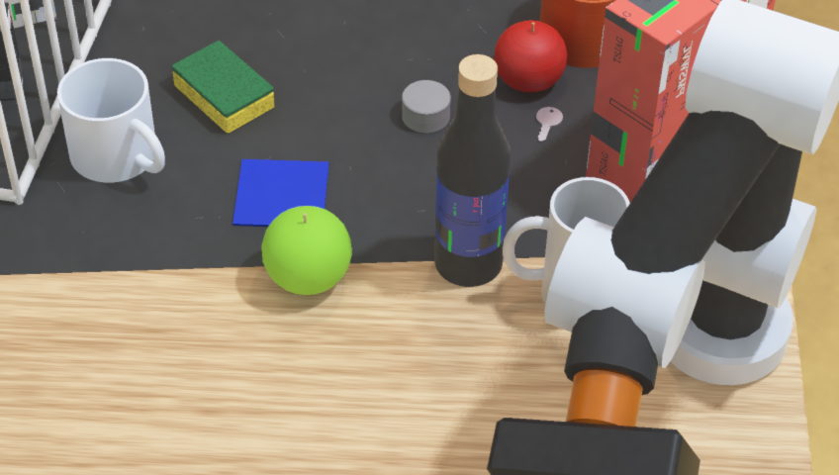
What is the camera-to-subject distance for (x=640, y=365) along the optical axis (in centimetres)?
127.1

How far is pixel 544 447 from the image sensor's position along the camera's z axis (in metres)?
1.258

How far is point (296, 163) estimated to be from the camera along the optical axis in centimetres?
163.6

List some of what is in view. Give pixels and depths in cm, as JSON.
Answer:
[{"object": "bottle", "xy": [472, 181], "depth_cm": 144.5}, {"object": "cylinder", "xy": [425, 106], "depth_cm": 165.4}]

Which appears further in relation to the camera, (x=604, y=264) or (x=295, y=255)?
(x=295, y=255)

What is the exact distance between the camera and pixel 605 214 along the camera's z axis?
1.500m

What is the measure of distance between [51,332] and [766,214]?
603 mm

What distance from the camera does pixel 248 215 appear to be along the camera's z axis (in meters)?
1.594

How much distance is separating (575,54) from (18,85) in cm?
52.8

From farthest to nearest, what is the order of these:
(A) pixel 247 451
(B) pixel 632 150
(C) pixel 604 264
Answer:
(B) pixel 632 150 > (A) pixel 247 451 > (C) pixel 604 264

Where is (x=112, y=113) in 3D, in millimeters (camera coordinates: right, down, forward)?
(-286, -116, 1663)

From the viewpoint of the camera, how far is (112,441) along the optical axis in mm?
1434

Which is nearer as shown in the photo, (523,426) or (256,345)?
(523,426)

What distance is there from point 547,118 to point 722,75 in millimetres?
466

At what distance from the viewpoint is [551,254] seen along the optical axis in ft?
4.860

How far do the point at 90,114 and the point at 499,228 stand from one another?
41.5cm

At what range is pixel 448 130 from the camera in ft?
4.735

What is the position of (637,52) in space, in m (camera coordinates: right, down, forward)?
(0.178, -0.150, 1.455)
